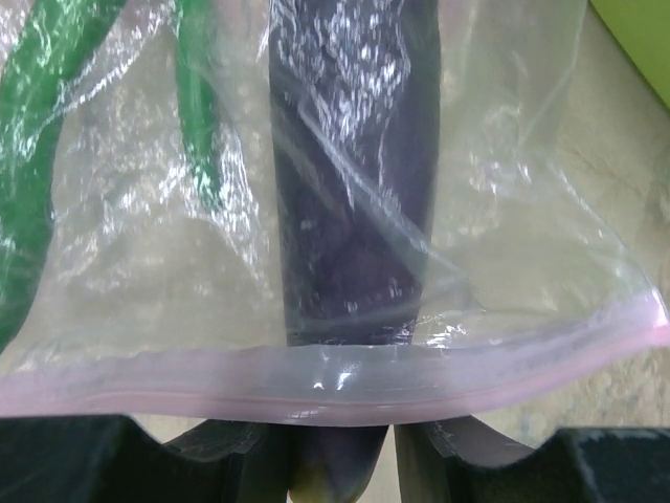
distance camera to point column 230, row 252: 19.8 cm
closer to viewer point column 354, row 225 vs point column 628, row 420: point column 354, row 225
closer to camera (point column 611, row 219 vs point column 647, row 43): point column 647, row 43
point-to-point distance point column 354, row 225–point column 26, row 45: 16.3 cm
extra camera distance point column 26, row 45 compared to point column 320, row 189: 7.6 cm
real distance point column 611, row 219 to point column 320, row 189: 18.0 cm
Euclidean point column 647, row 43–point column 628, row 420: 18.9 cm
